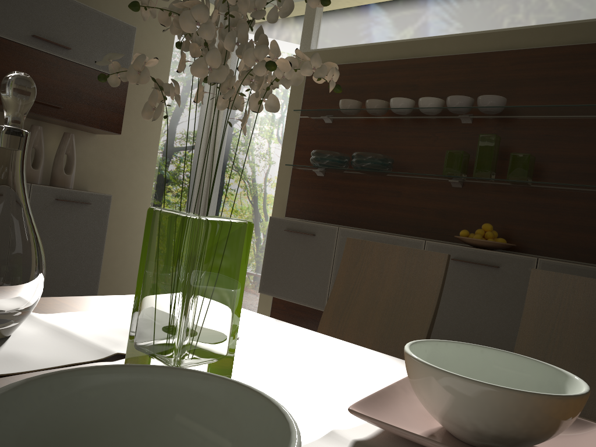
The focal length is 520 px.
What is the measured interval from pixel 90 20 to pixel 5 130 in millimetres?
3065

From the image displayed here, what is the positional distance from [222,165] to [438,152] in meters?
2.21

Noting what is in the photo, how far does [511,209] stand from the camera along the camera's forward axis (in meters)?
3.05

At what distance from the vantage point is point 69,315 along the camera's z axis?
3.41 ft

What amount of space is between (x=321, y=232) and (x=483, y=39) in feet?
5.29

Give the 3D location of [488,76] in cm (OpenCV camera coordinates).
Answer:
(118, -91, 321)

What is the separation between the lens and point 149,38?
4.21 metres

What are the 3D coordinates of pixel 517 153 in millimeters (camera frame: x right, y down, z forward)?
(1221, -386, 2868)

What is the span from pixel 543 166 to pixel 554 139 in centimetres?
16

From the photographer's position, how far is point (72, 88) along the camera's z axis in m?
3.42

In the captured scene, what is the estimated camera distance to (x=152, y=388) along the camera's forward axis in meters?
0.47

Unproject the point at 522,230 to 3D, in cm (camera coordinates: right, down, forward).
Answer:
(131, 4, 300)

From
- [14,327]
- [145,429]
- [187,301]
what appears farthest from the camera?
[14,327]

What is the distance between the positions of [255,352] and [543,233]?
96.4 inches

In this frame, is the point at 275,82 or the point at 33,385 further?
the point at 275,82

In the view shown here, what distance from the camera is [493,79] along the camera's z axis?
3186 millimetres

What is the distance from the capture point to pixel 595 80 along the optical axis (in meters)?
2.84

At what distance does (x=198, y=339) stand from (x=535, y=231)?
272cm

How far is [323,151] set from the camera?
11.7 feet

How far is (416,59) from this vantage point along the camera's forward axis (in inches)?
139

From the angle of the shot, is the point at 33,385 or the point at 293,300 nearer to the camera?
the point at 33,385

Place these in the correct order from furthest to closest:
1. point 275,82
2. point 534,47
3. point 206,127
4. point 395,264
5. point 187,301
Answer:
point 206,127 > point 534,47 > point 395,264 > point 275,82 > point 187,301

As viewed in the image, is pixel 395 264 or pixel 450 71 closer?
pixel 395 264
